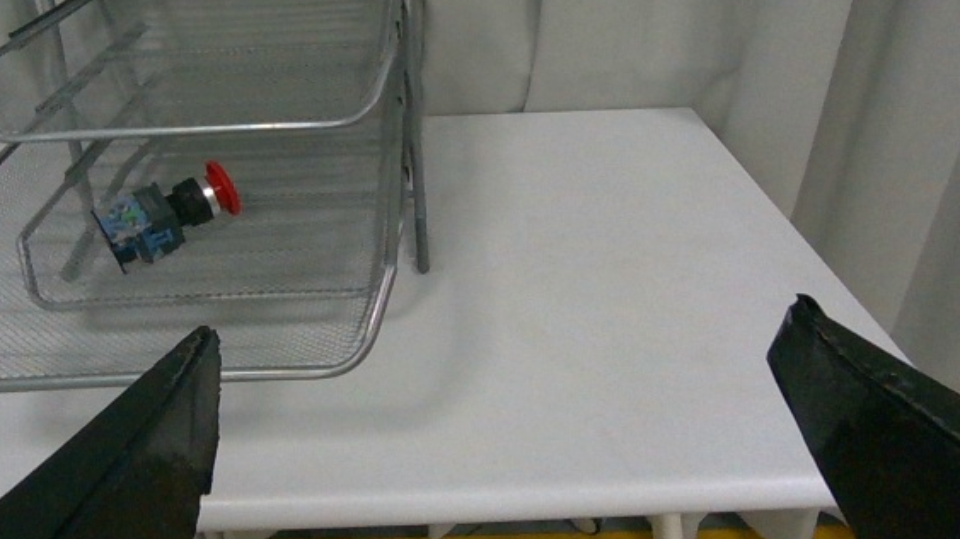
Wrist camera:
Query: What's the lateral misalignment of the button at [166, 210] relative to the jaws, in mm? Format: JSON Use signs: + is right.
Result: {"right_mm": -154}
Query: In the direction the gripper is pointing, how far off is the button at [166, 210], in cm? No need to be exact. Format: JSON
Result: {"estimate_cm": 26}
